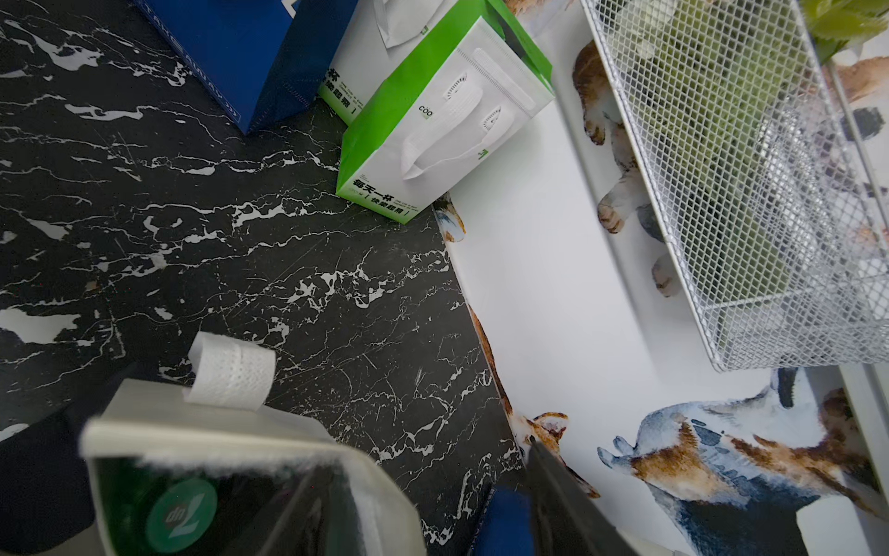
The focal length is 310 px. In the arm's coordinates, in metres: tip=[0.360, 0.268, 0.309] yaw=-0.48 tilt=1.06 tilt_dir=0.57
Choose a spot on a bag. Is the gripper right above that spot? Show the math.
Bag: at (464, 91)
Where the gripper would land: (234, 432)
Error right in the image ≈ 0.084 m
Error up in the image ≈ 0.276 m
Image right, in the arm's axes = (cos(yaw), sin(yaw)) = (cos(-0.48), sin(-0.48)) = (0.887, -0.462)
Image up, in the arm's axes = (-sin(yaw), cos(yaw)) = (0.462, 0.887)
Move = error right · image right + error up · image up = 0.084 · (0.887, -0.462) + 0.276 · (0.462, 0.887) = (0.202, 0.206) m
New position = tip + move = (0.360, 0.268) + (0.202, 0.206) = (0.562, 0.474) m
Length of the move = √(0.202² + 0.206²) = 0.289 m
Lined up (within 0.02 m)? 0.289 ≥ 0.02, so no
